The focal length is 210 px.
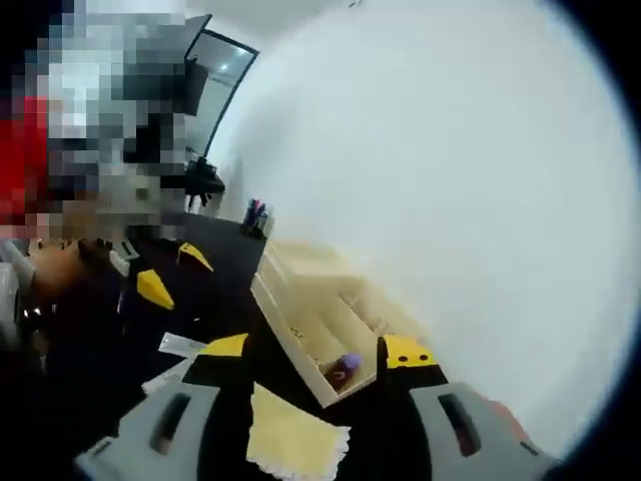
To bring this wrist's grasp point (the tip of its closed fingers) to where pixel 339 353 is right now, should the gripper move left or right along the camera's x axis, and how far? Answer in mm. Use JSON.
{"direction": "right", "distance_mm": 28}

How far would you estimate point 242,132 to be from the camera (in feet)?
4.465

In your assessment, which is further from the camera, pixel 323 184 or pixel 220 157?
pixel 220 157

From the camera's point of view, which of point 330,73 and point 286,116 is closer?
point 330,73

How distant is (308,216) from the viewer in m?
0.717

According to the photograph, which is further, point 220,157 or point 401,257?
point 220,157

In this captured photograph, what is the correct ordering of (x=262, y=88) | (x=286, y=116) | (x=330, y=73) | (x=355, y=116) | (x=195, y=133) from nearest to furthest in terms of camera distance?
(x=355, y=116) → (x=330, y=73) → (x=286, y=116) → (x=262, y=88) → (x=195, y=133)

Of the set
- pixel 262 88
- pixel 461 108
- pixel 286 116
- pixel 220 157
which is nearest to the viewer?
pixel 461 108

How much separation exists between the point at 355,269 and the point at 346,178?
0.271m

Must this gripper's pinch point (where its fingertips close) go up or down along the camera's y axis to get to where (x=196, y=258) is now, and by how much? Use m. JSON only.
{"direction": "up", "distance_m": 0.033}

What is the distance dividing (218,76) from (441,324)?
9.446 feet

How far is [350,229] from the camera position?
23.14 inches

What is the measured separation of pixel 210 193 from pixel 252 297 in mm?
1171

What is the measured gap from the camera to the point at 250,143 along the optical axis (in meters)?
1.198

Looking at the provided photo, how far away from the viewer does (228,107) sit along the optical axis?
1937 mm

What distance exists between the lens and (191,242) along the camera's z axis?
57.0 centimetres

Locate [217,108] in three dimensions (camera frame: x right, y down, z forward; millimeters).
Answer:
(-1191, -1556, 1956)

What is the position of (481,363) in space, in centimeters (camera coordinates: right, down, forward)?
(33.9, 25.7, 28.5)

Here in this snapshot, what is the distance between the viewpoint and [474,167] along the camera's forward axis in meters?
0.358

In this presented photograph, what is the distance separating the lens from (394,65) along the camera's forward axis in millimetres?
516

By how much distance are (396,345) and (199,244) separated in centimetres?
63.9

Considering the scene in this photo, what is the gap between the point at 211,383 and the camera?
58 millimetres

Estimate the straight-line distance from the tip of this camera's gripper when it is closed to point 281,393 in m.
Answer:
0.262

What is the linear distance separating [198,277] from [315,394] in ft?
1.224

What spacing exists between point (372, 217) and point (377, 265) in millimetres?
124

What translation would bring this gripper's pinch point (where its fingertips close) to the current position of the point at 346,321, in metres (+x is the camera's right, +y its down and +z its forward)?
(0.049, 0.121, 0.308)

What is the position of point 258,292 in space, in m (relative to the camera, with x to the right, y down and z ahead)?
(-0.142, 0.124, 0.482)
